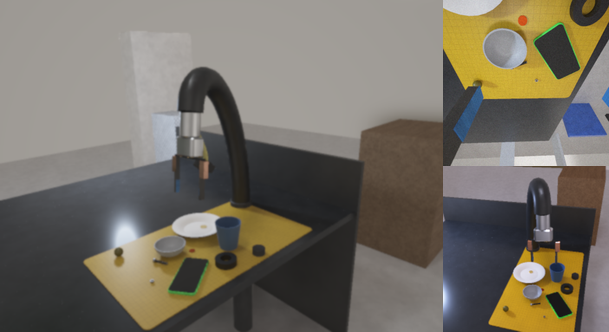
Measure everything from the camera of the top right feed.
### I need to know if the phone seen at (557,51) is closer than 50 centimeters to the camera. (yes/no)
Yes

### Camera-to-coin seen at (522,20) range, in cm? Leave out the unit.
21.8

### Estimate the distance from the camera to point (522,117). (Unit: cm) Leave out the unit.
52.3

